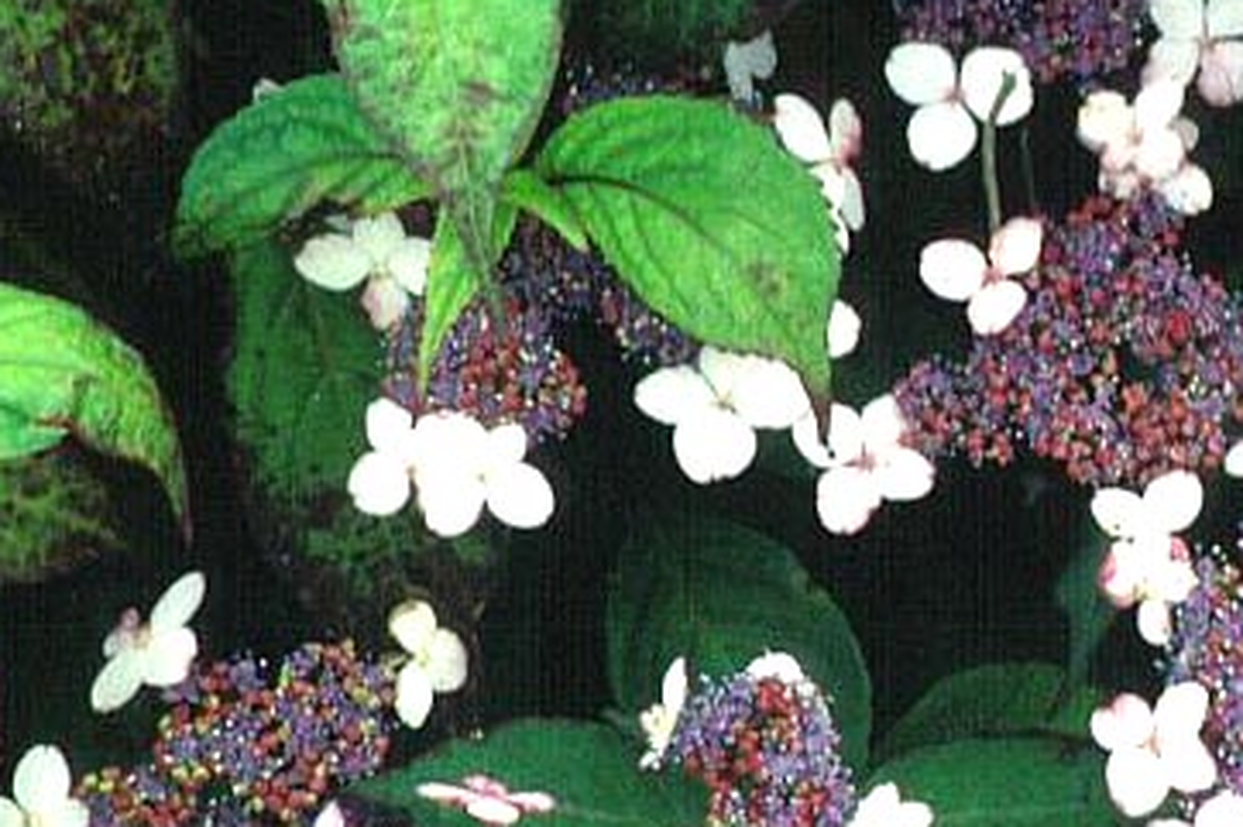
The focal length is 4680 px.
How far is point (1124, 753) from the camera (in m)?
0.765
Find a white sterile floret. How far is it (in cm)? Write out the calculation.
Location: (722, 410)
Edge pixels: (650, 416), (805, 392)
Size in the image = √((805 - 650)² + (416 - 392)²) = 157 px
Physical size ≈ 2.6 cm
Depth = focal length · physical size / size in the image = 4680 · 2.6 / 157 = 77.5 cm
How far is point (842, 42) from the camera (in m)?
0.797
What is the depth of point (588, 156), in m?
0.716
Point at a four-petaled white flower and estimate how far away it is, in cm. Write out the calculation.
Location: (448, 471)
Edge pixels: (362, 454), (551, 492)
Size in the image = √((551 - 362)² + (492 - 454)²) = 193 px
Physical size ≈ 3.1 cm
Depth = focal length · physical size / size in the image = 4680 · 3.1 / 193 = 75.2 cm
